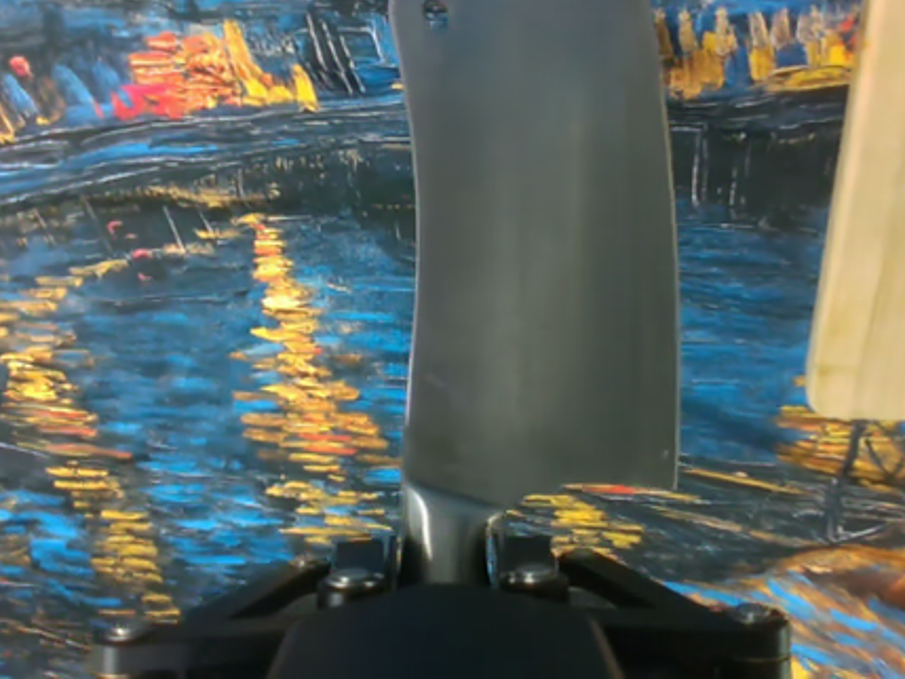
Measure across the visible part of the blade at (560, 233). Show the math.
True span ~ 10.0 cm
Edge pixels: (418, 237), (673, 230)
Span in pixels = sqrt((673 - 418)**2 + (237 - 230)**2) = 255 px
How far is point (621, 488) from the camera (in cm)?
48.0
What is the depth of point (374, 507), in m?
0.517
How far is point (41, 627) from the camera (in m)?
0.634
